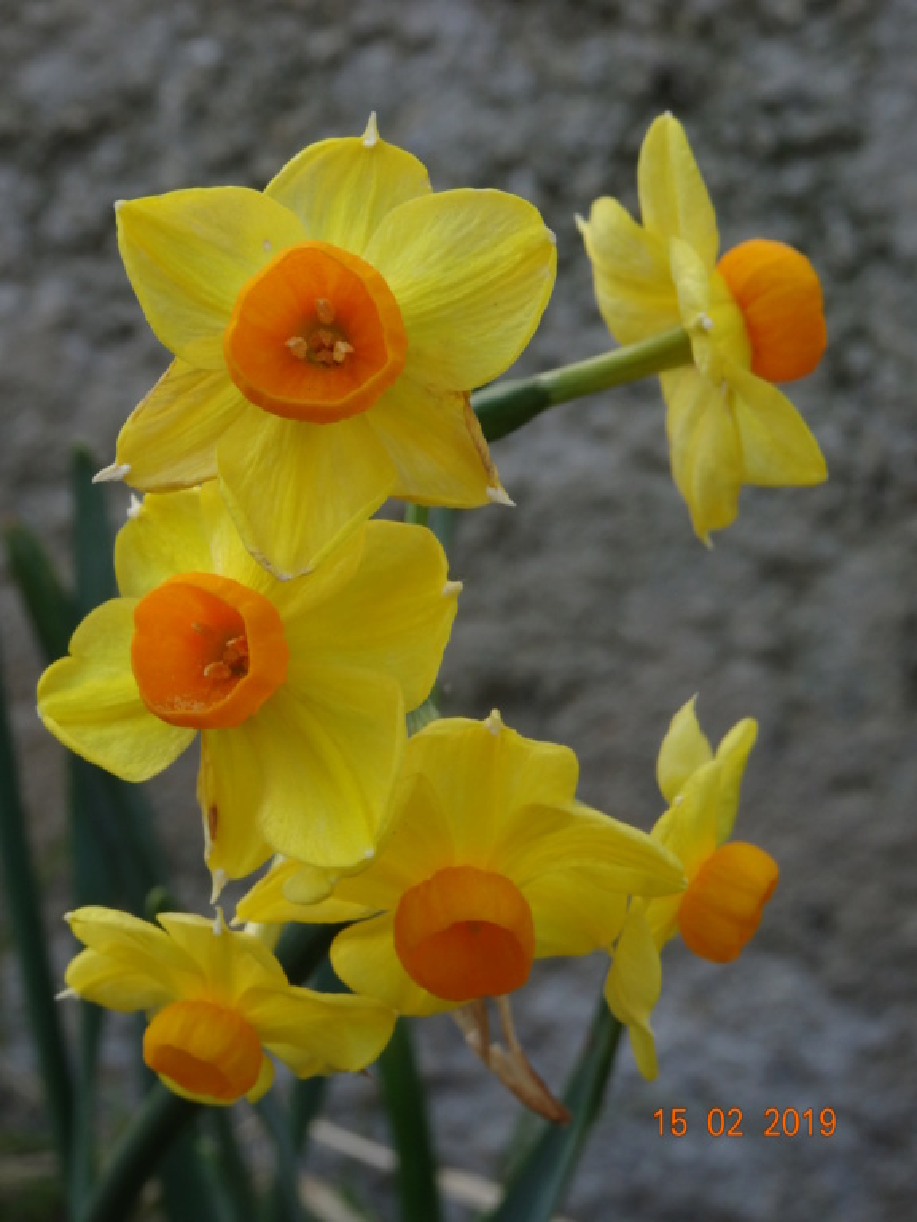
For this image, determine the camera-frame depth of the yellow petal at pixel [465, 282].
16.2cm
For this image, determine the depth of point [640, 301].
20.2cm
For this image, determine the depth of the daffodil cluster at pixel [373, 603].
16.4cm
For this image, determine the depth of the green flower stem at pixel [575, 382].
19.1cm
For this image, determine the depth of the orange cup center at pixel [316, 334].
16.0cm
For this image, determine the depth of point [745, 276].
19.0cm
